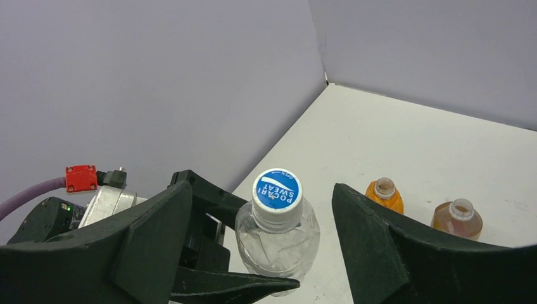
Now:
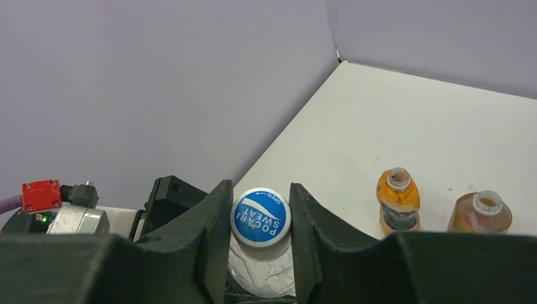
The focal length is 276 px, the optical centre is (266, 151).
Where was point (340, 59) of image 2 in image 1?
[328, 82]
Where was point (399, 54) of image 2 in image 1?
[382, 78]
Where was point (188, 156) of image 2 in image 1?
[185, 166]
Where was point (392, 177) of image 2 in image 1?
[379, 186]
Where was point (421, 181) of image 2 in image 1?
[404, 193]
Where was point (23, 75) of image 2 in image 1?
[40, 81]
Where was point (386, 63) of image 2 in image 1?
[370, 86]
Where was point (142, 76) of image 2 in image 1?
[149, 88]
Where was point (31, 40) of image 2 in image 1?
[51, 50]
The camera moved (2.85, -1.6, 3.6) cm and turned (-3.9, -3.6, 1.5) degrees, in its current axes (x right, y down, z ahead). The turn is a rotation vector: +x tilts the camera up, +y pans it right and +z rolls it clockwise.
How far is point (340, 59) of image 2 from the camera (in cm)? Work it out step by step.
Match in image 1: (328, 82)
Lens distortion: small
Without the rotation = (328, 82) rotated by (3.9, 3.6, -1.5) degrees = (346, 58)
Shift in x = 346 - 340 = 6 px, too small to triangulate
Depth: about 90.9 cm
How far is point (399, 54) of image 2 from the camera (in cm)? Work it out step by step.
Match in image 1: (382, 78)
Lens distortion: small
Without the rotation = (382, 78) rotated by (3.9, 3.6, -1.5) degrees = (403, 52)
Shift in x = 403 - 399 = 4 px, too small to triangulate
Depth: about 74.0 cm
